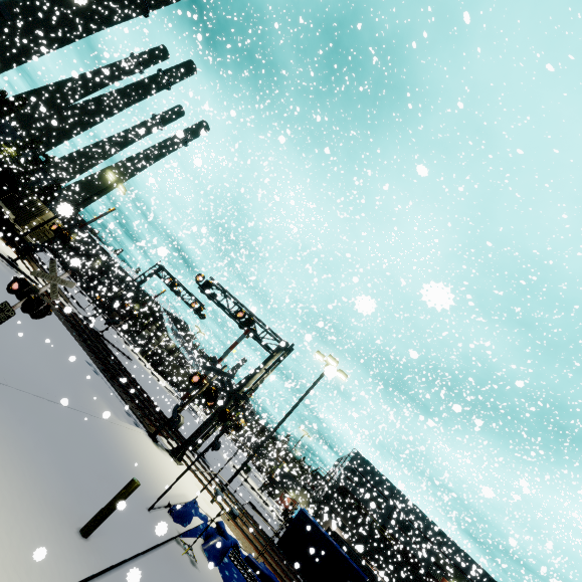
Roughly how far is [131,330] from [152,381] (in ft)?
61.8

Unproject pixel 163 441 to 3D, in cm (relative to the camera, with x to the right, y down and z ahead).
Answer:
(-719, 847, 1818)

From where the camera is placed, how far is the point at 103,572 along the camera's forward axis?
234 inches

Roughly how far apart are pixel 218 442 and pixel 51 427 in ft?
66.1

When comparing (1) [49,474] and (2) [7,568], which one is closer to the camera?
(2) [7,568]

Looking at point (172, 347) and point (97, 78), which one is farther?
point (172, 347)

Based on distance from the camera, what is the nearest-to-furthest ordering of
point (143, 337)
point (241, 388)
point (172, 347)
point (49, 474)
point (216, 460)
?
point (49, 474) → point (241, 388) → point (216, 460) → point (143, 337) → point (172, 347)

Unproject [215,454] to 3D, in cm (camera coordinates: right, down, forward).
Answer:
(-884, 1916, 3789)

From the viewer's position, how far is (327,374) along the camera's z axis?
346 centimetres

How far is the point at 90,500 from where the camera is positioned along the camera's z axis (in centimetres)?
726

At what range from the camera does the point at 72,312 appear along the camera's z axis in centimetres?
2778

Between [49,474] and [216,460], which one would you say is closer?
[49,474]

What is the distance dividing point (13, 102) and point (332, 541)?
112m

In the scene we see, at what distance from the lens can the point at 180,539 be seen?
10.2 metres

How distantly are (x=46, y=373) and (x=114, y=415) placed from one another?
14.1ft

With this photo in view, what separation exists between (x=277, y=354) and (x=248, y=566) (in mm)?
10067

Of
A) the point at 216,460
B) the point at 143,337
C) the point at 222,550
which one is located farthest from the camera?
the point at 143,337

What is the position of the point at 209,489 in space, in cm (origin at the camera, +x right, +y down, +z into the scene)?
(-474, 1150, 1883)

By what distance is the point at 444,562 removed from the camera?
48.1 m

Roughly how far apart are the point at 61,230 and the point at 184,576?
901 inches

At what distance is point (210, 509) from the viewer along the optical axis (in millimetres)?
15500

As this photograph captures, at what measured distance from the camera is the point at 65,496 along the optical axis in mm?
6577

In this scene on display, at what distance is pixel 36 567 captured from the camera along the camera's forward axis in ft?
15.3
